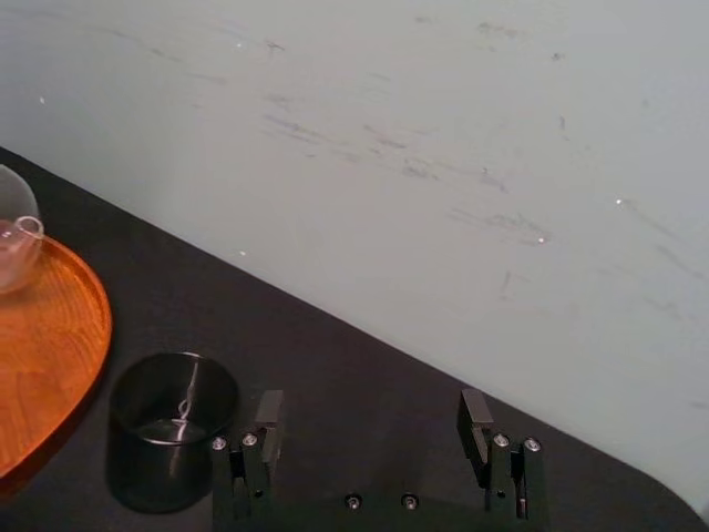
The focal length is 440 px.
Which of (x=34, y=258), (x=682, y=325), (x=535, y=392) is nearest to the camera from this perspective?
(x=34, y=258)

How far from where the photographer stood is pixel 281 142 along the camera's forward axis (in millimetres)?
410

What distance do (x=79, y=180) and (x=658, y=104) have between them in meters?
0.581

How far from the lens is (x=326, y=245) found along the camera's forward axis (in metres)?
0.430

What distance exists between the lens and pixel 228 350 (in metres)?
0.353

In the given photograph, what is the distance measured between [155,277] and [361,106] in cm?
24.4

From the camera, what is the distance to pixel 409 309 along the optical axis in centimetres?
42.2

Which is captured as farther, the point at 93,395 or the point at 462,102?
the point at 462,102

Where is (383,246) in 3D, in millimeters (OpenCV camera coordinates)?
(25, -25, 410)

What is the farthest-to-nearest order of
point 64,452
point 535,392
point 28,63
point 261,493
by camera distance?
point 28,63 > point 535,392 > point 64,452 > point 261,493

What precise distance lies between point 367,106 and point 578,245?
21.1 centimetres

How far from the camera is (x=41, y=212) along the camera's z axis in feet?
1.443

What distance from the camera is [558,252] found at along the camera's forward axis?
0.361 meters

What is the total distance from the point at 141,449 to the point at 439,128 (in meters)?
0.307

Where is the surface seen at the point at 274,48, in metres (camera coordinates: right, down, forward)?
(-0.073, -0.199, 0.383)

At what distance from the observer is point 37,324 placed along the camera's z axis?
310mm

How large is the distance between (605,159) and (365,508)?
1.038 feet

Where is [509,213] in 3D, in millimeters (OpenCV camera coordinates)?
(127, -50, 364)

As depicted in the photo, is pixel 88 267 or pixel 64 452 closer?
pixel 64 452

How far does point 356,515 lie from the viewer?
4.76 inches

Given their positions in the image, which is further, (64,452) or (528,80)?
(528,80)

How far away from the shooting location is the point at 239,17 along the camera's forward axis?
0.385 meters

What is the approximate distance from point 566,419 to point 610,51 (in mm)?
311
